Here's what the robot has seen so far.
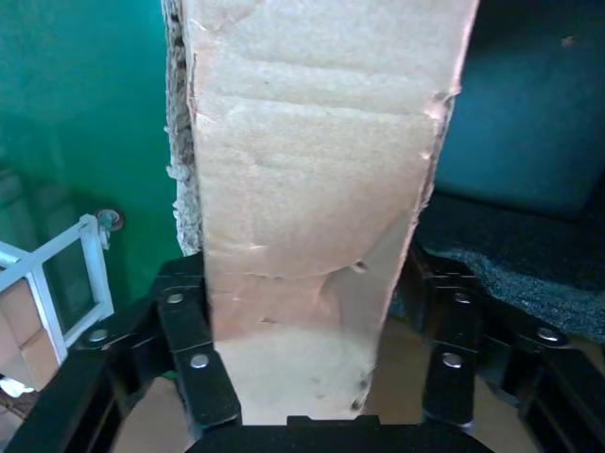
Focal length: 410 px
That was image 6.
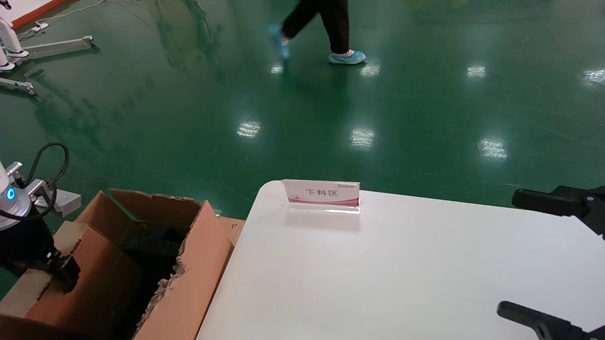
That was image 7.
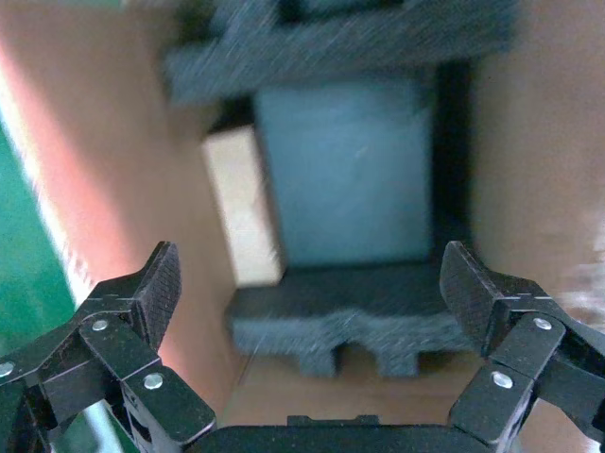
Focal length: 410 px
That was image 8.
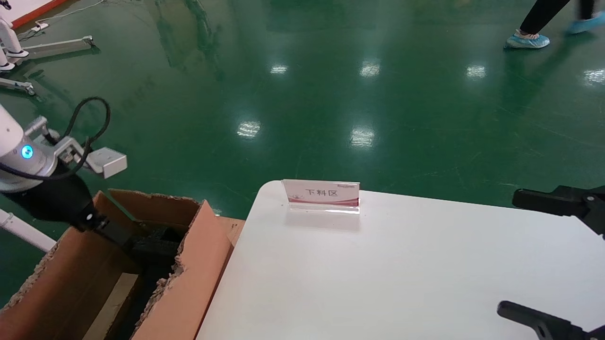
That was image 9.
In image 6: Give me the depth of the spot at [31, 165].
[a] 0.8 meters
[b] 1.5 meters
[b]
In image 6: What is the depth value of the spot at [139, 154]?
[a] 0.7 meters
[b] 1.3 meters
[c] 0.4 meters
[b]
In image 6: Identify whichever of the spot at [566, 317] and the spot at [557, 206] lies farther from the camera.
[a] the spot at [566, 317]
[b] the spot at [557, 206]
[b]
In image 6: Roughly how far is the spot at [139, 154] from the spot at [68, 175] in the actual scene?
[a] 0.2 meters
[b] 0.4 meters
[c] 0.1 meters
[b]
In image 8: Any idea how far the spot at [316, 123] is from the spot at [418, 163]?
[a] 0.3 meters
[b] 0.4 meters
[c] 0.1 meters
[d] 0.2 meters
[c]
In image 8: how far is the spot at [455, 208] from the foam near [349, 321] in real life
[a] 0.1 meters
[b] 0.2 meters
[b]
